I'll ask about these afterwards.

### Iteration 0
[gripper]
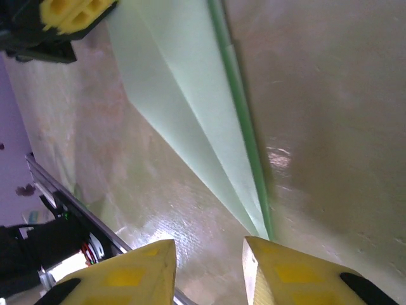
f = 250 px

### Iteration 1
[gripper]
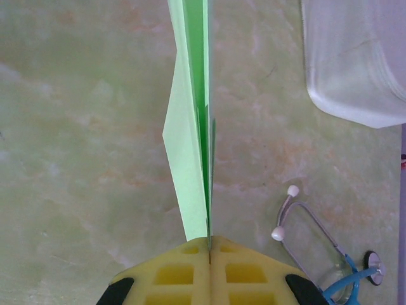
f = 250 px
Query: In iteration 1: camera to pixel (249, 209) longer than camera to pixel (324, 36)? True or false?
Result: False
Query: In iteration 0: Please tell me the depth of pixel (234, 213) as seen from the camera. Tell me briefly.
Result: The range from the camera to pixel (234, 213) is 13.4 centimetres.

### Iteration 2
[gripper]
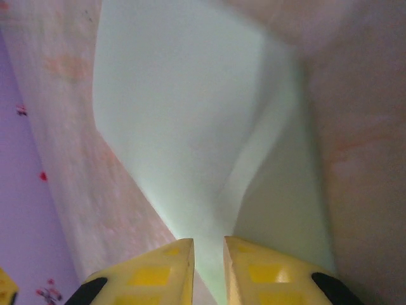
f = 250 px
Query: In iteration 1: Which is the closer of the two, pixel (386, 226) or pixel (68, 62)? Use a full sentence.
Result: Of pixel (386, 226) and pixel (68, 62), nearest the camera position is pixel (68, 62).
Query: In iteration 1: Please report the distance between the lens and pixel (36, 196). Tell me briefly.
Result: Pixel (36, 196) appears at a camera distance of 15.4 centimetres.
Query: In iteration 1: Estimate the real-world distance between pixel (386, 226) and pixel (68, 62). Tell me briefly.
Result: Pixel (386, 226) and pixel (68, 62) sit about 50.0 centimetres from each other.
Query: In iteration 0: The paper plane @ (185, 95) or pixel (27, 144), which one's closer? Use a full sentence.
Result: Depth-wise, of pixel (27, 144) and the paper plane @ (185, 95), the nearer is the paper plane @ (185, 95).
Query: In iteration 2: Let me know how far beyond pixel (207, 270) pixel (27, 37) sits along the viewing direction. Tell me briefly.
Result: Depth-wise, pixel (27, 37) exceeds pixel (207, 270) by 21.9 centimetres.
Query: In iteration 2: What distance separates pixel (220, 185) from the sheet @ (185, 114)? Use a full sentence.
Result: The distance separating pixel (220, 185) and the sheet @ (185, 114) is roughly 3.1 centimetres.
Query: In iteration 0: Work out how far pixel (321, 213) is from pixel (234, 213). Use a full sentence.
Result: Measured in 3D, the distance from pixel (321, 213) to pixel (234, 213) is 4.8 centimetres.
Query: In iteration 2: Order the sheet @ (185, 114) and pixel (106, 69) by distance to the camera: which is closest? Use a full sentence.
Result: Between the sheet @ (185, 114) and pixel (106, 69), the one that comes first in depth is the sheet @ (185, 114).
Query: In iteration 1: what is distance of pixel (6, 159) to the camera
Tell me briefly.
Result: The range from the camera to pixel (6, 159) is 14.8 centimetres.
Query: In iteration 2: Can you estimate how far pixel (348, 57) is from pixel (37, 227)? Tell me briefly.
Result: The estimated distance from pixel (348, 57) to pixel (37, 227) is 70.7 centimetres.
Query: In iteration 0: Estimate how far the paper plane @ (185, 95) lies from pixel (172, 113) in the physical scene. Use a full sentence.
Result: The direct distance between pixel (172, 113) and the paper plane @ (185, 95) works out to 1.7 centimetres.
